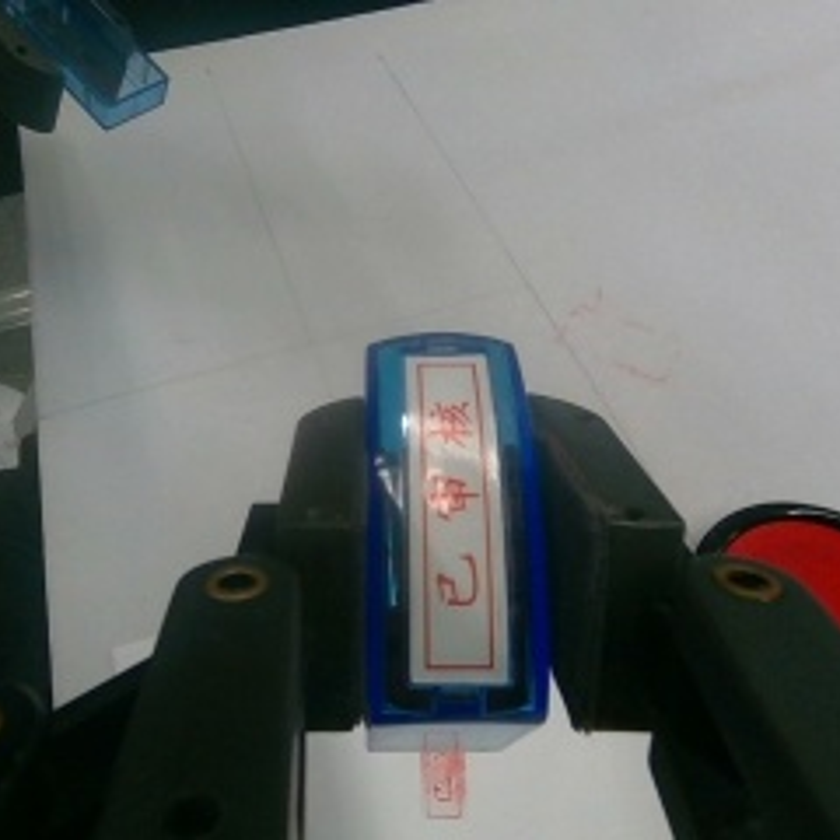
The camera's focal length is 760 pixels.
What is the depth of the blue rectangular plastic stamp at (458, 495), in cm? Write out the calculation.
Real size: about 4.8 cm
Edge pixels: (458, 337), (458, 740)
Apparent size = 740 - 337 = 403 px
Depth = focal length * real size / apparent size = 760 * 4.8 / 403 = 9.1 cm
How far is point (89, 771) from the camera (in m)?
0.063
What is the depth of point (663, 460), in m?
0.258
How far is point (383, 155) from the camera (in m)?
0.369
